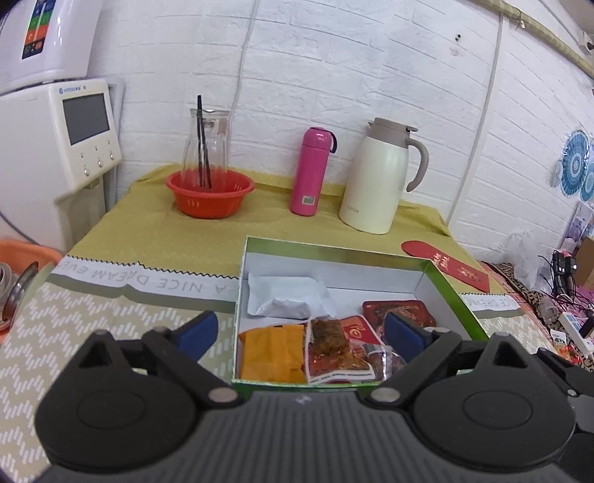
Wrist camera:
If the photo is cropped starting at the upper edge, would the white snack packet at column 283, row 297 be removed before the cream thermal jug? Answer in JSON.
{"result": "no"}
If the picture were mirrored top-to-bottom, would the white snack packet at column 283, row 297 then sit nearer the top edge than the cream thermal jug? Answer in JSON.
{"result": "yes"}
Setting something down next to the white snack packet at column 283, row 297 but not between the cream thermal jug and the white snack packet at column 283, row 297, which side of the white snack packet at column 283, row 297 should it go, right or left? Answer in JSON.
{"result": "left"}
To slide the white snack packet at column 283, row 297 away from the cream thermal jug, which way should I push it, left or right, from the camera's view? Answer in JSON.
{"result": "left"}
Suppose a depth sensor read the white snack packet at column 283, row 297 as exactly as far away as the cream thermal jug, and the reading for the cream thermal jug was accurate. Was the reading for the white snack packet at column 283, row 297 too high or too low? Answer in JSON.
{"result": "too high"}
